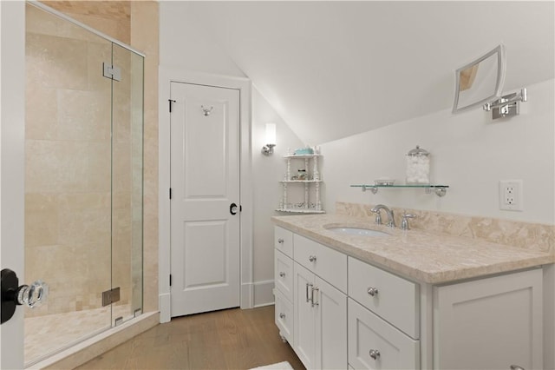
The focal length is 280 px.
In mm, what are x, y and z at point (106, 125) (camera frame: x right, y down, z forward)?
(-1446, -501, 2373)

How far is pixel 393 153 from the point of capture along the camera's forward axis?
1823mm

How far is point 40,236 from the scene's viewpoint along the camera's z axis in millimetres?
2273

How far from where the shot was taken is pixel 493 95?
3.56 feet

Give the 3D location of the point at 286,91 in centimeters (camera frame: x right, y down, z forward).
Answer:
(8, -80, 240)

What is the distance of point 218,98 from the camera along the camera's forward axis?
2609 mm

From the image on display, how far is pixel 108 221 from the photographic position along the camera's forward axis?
237 cm

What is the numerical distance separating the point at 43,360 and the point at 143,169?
54.9 inches

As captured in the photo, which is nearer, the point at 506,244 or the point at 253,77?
the point at 506,244

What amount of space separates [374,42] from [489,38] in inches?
20.1

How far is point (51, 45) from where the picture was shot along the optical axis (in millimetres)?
2209

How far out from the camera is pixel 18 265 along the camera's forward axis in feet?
1.94

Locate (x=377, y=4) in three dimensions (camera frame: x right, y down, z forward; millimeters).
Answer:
(459, -825, 1289)

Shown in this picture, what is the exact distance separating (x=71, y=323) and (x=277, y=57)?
8.35 feet

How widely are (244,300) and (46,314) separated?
1.59m

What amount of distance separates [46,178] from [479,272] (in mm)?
2852

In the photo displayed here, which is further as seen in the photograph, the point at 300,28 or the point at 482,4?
the point at 300,28

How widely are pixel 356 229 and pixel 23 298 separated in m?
1.68

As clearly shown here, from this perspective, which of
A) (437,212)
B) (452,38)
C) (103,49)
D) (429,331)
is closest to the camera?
(429,331)

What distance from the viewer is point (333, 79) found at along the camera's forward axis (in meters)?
1.89

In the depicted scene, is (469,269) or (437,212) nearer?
(469,269)

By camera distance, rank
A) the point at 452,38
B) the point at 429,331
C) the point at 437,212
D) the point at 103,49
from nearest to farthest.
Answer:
1. the point at 429,331
2. the point at 452,38
3. the point at 437,212
4. the point at 103,49

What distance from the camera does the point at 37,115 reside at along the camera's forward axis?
7.17 ft
